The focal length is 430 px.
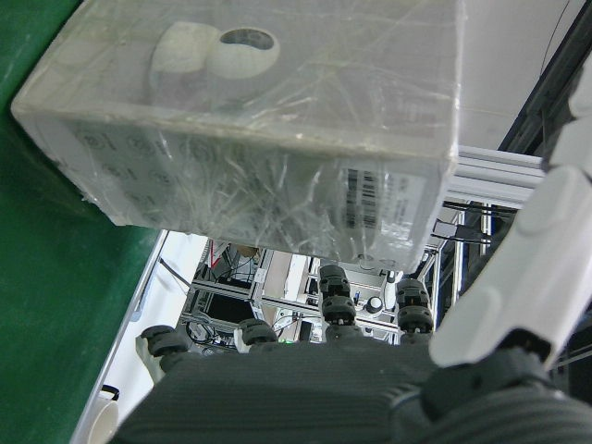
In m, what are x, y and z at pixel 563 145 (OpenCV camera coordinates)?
(0.074, -0.022, 0.119)

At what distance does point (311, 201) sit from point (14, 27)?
143 millimetres

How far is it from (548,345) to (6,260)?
0.661 ft

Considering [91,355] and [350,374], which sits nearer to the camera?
[350,374]

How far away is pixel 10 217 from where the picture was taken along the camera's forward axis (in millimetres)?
182

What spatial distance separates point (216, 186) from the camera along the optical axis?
0.18m

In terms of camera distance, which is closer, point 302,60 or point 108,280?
point 302,60

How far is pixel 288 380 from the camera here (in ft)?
0.34

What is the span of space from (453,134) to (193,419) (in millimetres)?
123

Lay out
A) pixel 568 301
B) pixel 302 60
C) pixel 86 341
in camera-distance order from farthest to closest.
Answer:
pixel 86 341 → pixel 302 60 → pixel 568 301

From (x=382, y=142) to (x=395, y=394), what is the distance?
85 mm

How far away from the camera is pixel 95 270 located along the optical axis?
0.806 ft

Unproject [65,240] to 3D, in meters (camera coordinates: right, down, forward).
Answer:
(-0.117, 0.008, 0.216)

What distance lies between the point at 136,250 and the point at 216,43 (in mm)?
157

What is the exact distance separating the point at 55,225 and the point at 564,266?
0.690ft

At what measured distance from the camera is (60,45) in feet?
0.62

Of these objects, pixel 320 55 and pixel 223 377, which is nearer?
pixel 223 377

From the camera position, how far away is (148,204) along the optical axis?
0.683 ft

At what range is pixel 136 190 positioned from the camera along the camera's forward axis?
0.20 meters

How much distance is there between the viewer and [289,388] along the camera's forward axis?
0.10 meters

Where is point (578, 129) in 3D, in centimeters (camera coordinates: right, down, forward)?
(7.8, -2.6, 11.8)

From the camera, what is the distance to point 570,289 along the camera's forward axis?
88 mm

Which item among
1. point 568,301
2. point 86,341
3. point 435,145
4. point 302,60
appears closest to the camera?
point 568,301
